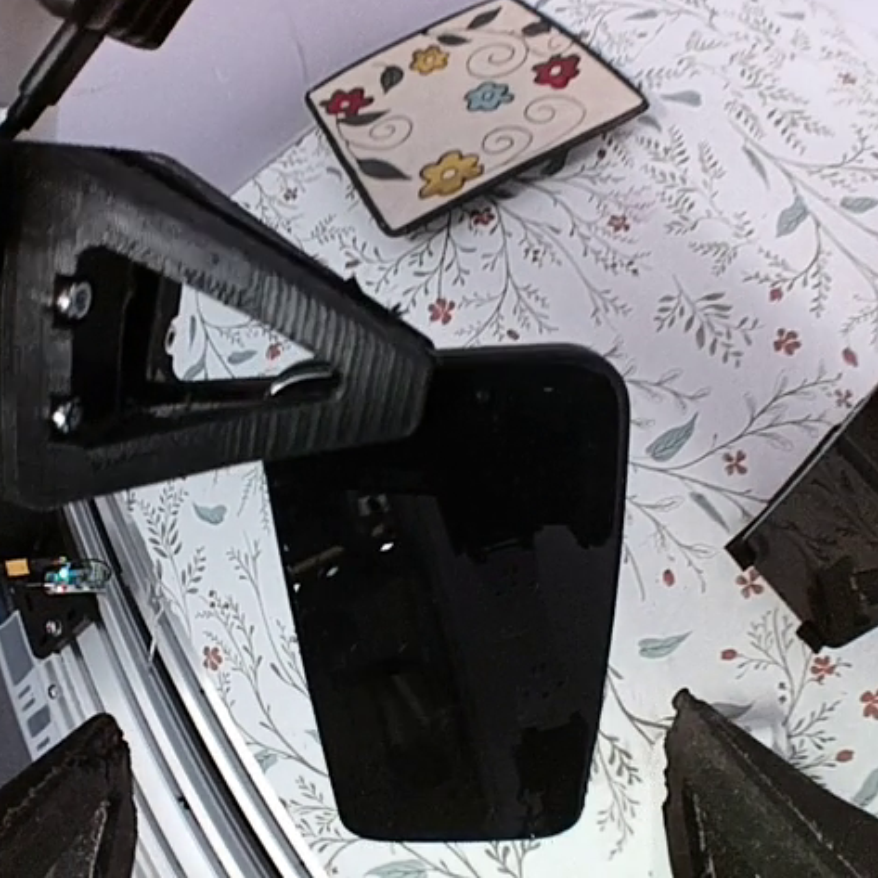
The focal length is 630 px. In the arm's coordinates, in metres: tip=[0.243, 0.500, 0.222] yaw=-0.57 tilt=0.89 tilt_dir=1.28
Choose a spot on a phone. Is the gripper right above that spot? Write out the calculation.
Phone: at (444, 581)
Where the gripper would land: (474, 727)
Offset right in the image ≈ 0.002 m
Offset up in the image ≈ 0.032 m
Image right, in the arm's axes = (cos(yaw), sin(yaw)) = (cos(-0.57), sin(-0.57)) = (0.842, -0.540)
Image up, in the arm's axes = (-sin(yaw), cos(yaw)) = (0.540, 0.842)
Move = offset right * image right + offset up * image up = 0.002 * (0.842, -0.540) + 0.032 * (0.540, 0.842) = (0.019, 0.026) m
Goal = tip + move = (0.243, 0.500) + (0.019, 0.026) = (0.262, 0.526) m
Length of the move = sqrt(0.019^2 + 0.026^2) = 0.032 m
Lined up (within 0.02 m)? 0.032 >= 0.02, so no
